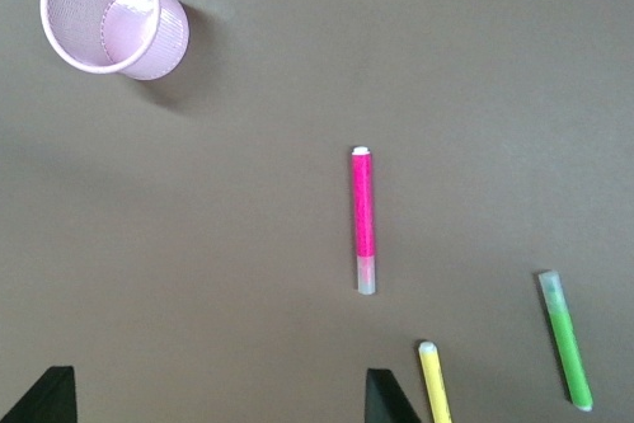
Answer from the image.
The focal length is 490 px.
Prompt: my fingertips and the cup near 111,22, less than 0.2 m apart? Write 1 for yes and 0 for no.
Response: 0

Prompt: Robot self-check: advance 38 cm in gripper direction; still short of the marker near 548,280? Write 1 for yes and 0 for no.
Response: 0

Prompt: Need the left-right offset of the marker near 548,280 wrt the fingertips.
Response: 26.8 cm to the right.

